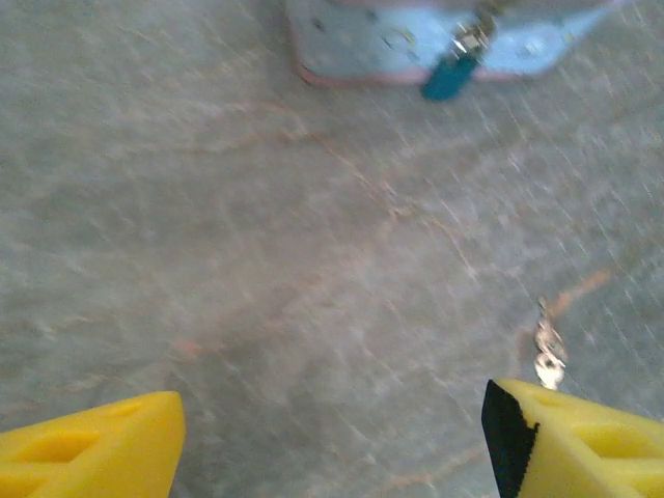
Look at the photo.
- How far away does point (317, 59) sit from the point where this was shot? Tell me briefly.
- Roughly 216 millimeters.
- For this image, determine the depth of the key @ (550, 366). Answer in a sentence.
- The key @ (550, 366) sits about 218 millimeters away.
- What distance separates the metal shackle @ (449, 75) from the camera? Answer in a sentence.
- That's 227 millimeters.
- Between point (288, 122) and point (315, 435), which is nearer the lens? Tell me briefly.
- Closer: point (315, 435)
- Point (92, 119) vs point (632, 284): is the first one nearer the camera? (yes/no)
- yes
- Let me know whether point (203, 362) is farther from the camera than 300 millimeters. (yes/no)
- no
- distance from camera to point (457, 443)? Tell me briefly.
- About 198 millimeters.
